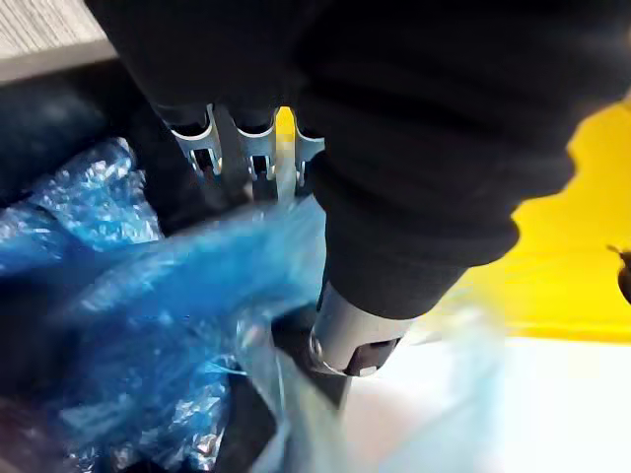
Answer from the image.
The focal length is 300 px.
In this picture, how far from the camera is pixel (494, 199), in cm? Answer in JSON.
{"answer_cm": 6.0}
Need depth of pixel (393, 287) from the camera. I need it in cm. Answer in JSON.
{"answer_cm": 8.9}
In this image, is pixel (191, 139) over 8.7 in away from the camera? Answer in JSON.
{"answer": false}
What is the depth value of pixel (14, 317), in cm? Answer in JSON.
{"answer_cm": 17.2}
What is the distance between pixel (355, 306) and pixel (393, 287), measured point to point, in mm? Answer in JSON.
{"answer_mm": 17}
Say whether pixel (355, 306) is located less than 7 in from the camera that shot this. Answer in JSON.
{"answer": true}
